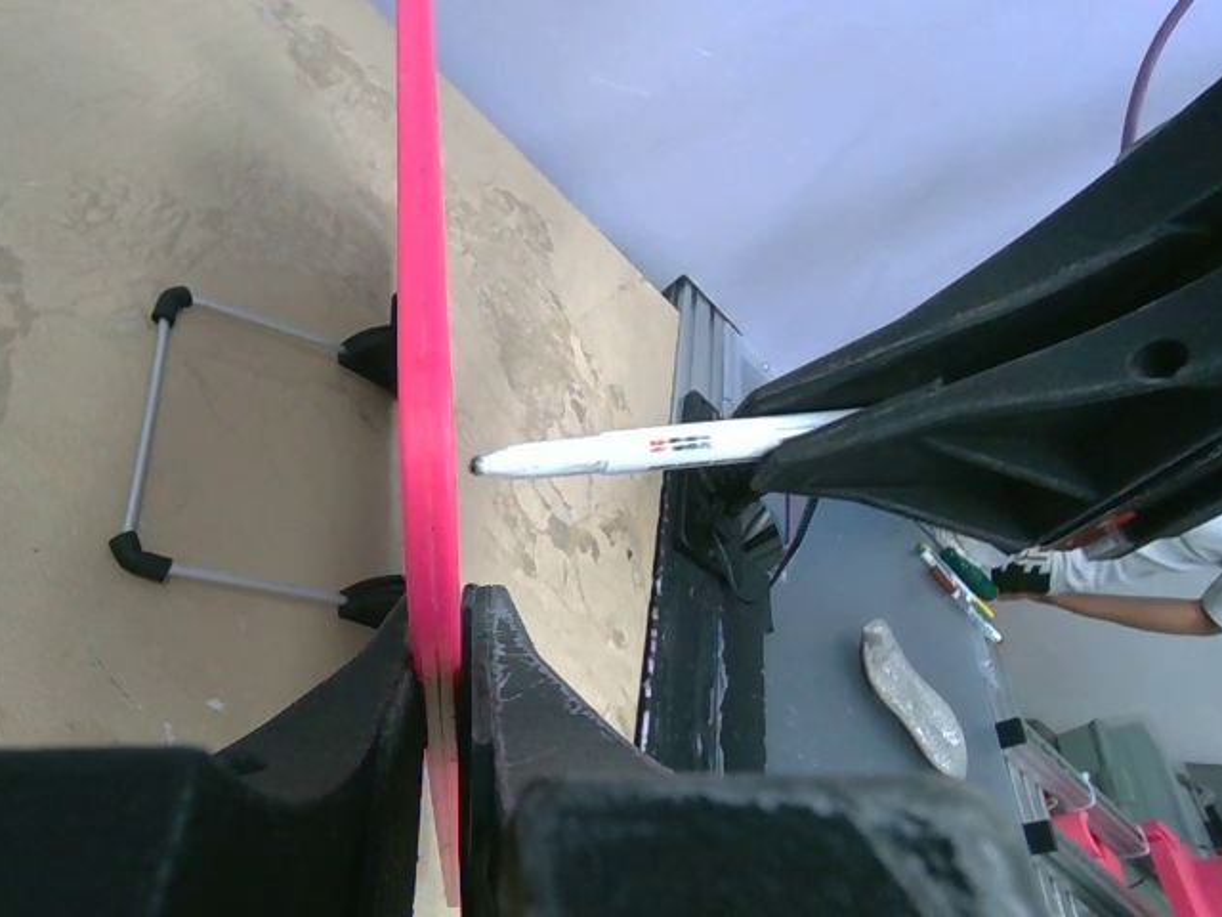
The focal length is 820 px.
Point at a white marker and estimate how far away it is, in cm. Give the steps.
Pixel: (720, 440)
Edge pixels: (470, 465), (793, 436)
Size in the image = sqrt((793 - 470)^2 + (465 - 436)^2) = 324 px
Physical size: about 7.6 cm
Distance = focal length * physical size / size in the image = 820 * 7.6 / 324 = 19.2 cm
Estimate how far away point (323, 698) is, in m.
0.090
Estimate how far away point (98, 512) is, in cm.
32.9
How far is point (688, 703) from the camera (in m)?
0.525
